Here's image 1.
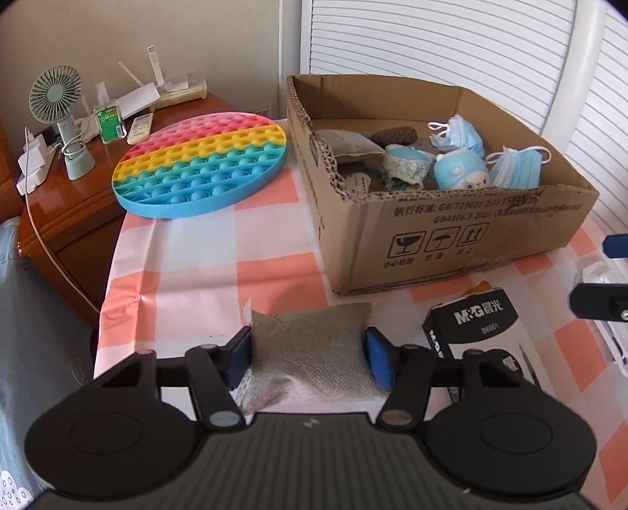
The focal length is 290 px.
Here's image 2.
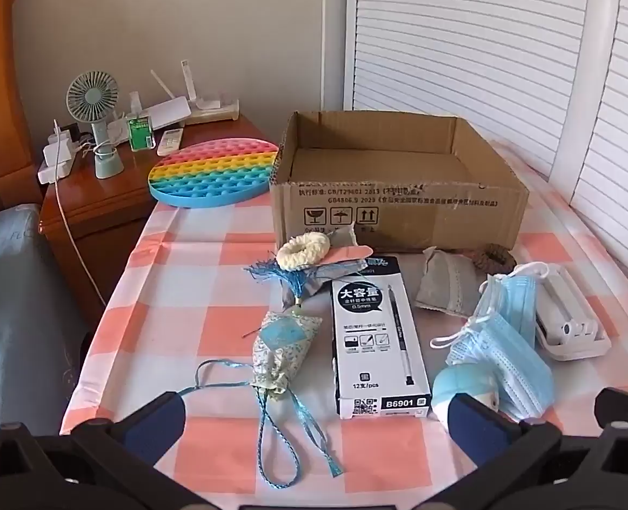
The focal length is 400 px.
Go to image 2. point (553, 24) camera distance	484 mm
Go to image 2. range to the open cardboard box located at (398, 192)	363 mm
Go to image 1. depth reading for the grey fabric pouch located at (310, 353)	135 mm
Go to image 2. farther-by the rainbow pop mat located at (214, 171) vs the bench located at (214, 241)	108 mm
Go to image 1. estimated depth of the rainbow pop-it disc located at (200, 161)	266 mm
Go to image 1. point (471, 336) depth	146 mm
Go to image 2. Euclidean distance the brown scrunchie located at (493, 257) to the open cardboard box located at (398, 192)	128 mm
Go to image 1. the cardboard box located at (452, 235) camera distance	158 mm
